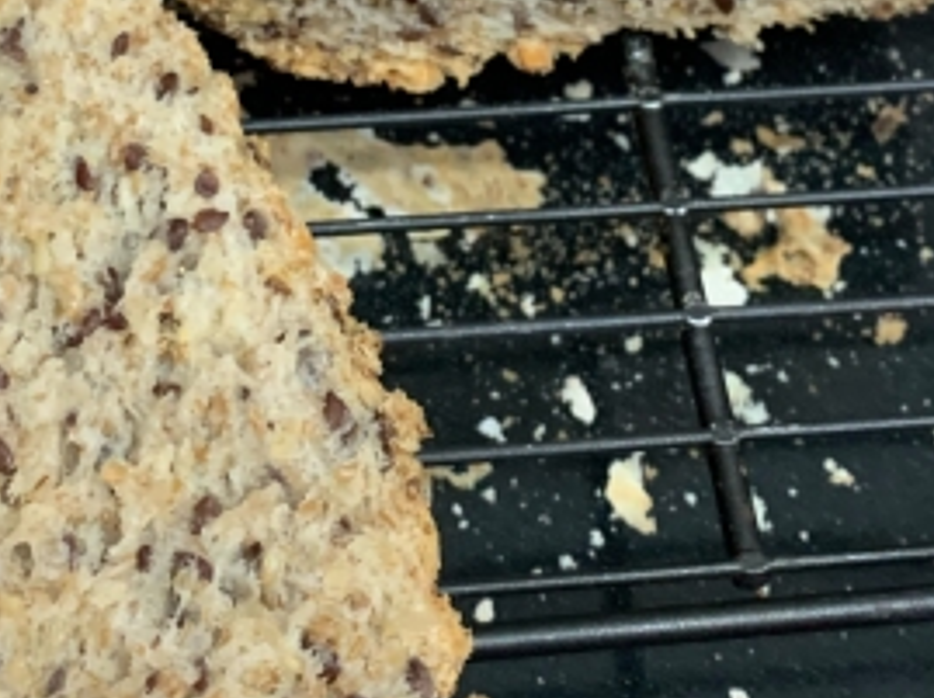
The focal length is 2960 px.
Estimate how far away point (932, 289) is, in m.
0.33
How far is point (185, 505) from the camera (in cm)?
27.5
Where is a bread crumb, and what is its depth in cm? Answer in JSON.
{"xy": [394, 185], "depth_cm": 33.5}
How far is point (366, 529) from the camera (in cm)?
27.9
